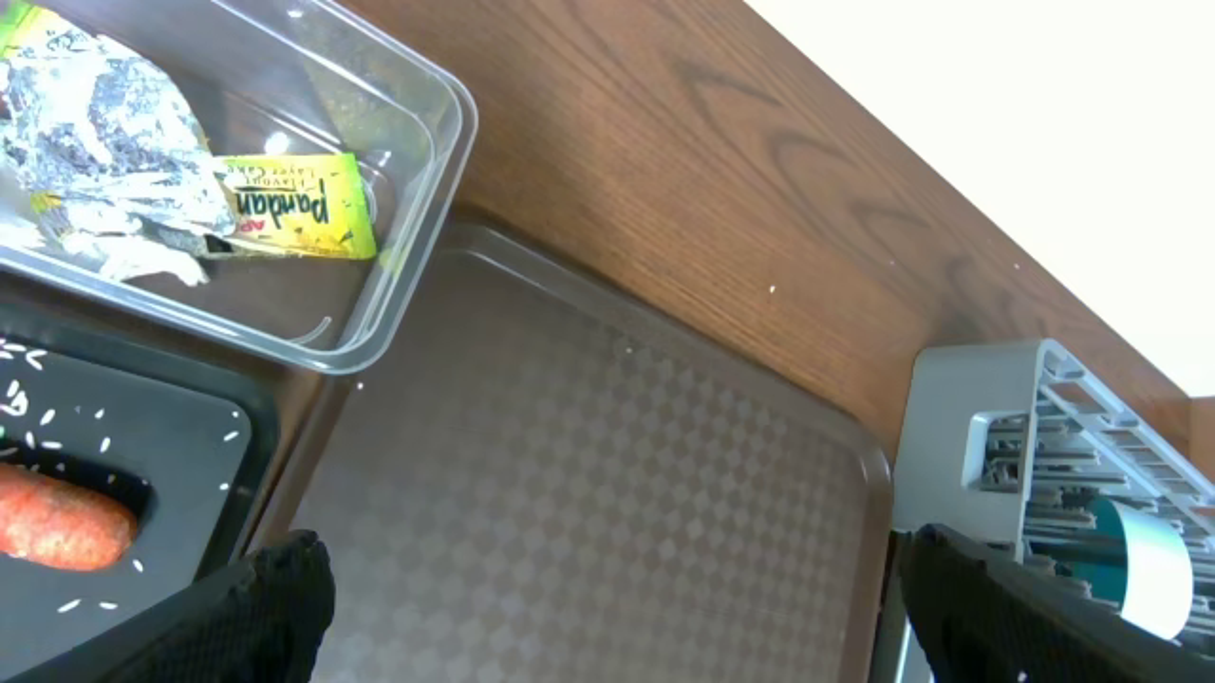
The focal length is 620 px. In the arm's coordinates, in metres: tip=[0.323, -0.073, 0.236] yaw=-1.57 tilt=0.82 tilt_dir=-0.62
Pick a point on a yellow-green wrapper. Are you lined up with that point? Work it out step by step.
Yellow-green wrapper: pixel (295, 200)
Going straight down, the gripper lands at: (346, 486)
Error right in the image ≈ -0.036 m
Error up in the image ≈ 0.137 m
Image right, in the arm's axes = (cos(yaw), sin(yaw)) = (cos(-1.57), sin(-1.57)) = (0.001, -1.000)
Image up, in the arm's axes = (-sin(yaw), cos(yaw)) = (1.000, 0.001)
Move = error right · image right + error up · image up = -0.036 · (0.001, -1.000) + 0.137 · (1.000, 0.001) = (0.137, 0.036) m
Target = tip + move = (0.323, -0.073) + (0.137, 0.036) = (0.460, -0.037) m
Length of the move = √(0.137² + 0.036²) = 0.142 m
Lined up (within 0.02 m)? 0.142 ≥ 0.02, so no
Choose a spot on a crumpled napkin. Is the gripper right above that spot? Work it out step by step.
Crumpled napkin: pixel (95, 114)
Going straight down, the gripper lands at: (346, 486)
Error right in the image ≈ -0.109 m
Error up in the image ≈ 0.144 m
Image right, in the arm's axes = (cos(yaw), sin(yaw)) = (cos(-1.57), sin(-1.57)) = (0.001, -1.000)
Image up, in the arm's axes = (-sin(yaw), cos(yaw)) = (1.000, 0.001)
Move = error right · image right + error up · image up = -0.109 · (0.001, -1.000) + 0.144 · (1.000, 0.001) = (0.144, 0.109) m
Target = tip + move = (0.323, -0.073) + (0.144, 0.109) = (0.467, 0.036) m
Length of the move = √(0.144² + 0.109²) = 0.181 m
Lined up (within 0.02 m)? 0.181 ≥ 0.02, so no
